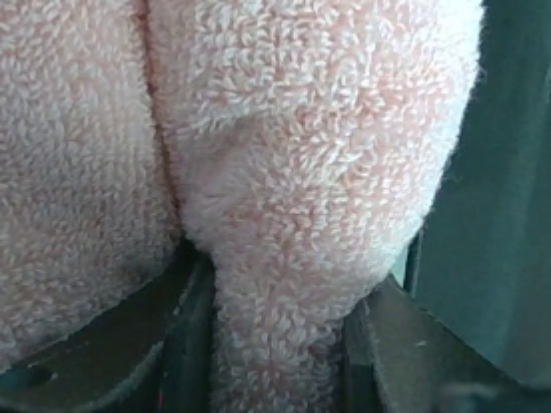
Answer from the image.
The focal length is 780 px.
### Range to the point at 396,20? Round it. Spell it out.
Ten centimetres

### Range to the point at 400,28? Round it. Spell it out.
Ten centimetres

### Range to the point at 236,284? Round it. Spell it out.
Eleven centimetres

